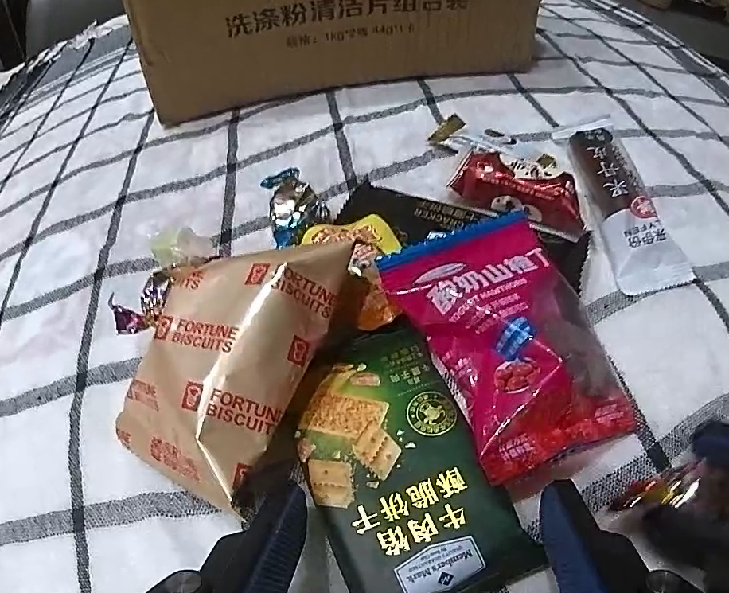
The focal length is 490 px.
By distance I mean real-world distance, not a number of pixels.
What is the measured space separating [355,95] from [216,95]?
8.1 cm

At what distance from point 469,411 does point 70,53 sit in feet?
2.087

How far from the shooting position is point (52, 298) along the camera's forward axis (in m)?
0.191

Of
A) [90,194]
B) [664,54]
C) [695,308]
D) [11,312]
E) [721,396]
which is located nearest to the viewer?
[721,396]

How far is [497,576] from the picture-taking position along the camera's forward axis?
0.102 meters

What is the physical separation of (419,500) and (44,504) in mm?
126

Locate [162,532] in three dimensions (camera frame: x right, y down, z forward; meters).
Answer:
(-0.061, 0.066, 0.123)

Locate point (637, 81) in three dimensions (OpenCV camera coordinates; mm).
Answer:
(187, -162, 287)

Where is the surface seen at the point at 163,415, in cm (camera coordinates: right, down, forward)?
(-5.7, 3.1, 12.5)

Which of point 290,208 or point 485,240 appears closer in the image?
point 485,240

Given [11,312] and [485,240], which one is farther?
[11,312]

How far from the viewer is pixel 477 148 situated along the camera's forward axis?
0.215m

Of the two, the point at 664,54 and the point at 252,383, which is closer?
the point at 252,383

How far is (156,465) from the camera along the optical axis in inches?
5.15

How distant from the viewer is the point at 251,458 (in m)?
0.111

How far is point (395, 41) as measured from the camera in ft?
0.848

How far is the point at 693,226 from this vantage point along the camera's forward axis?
0.614ft

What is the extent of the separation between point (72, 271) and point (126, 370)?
76 millimetres

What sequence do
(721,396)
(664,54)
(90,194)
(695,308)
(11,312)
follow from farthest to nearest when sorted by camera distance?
(664,54), (90,194), (11,312), (695,308), (721,396)

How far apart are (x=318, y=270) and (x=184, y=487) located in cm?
7.1

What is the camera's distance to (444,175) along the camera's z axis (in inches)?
8.44

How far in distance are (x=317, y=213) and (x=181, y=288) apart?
68mm

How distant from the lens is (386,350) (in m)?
0.146
